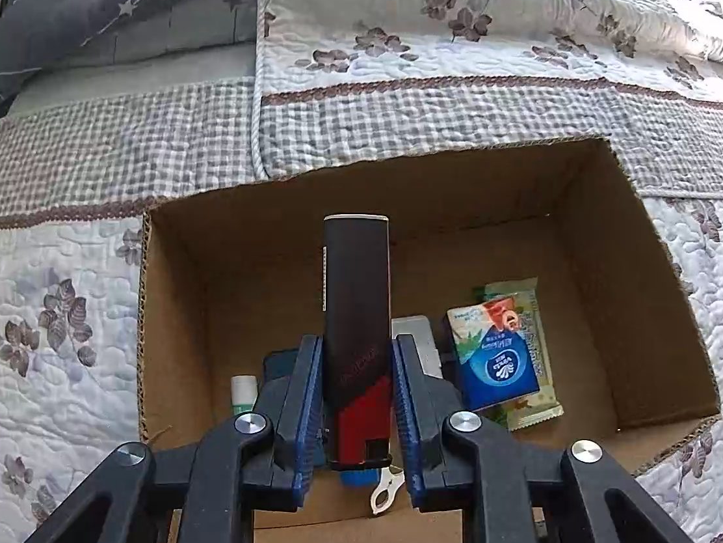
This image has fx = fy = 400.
With the gripper opened to 0.3 inches, will the dark red-and-black case fit between the fingers?
[A] No [B] Yes
[A] No
Depth of the dark red-and-black case from the viewer?
[A] 4.3 inches [B] 2.5 inches [C] 1.5 inches [D] 7.3 inches
[A] 4.3 inches
what is distance between the dark red-and-black case located at (356, 323) and the open box located at (657, 272)
[A] 8.9 inches [B] 19.5 inches [C] 1.9 inches [D] 4.1 inches
[A] 8.9 inches
Give me the range from the camera to the open box.
[A] 16.7 inches [B] 4.1 inches [C] 8.3 inches
[C] 8.3 inches
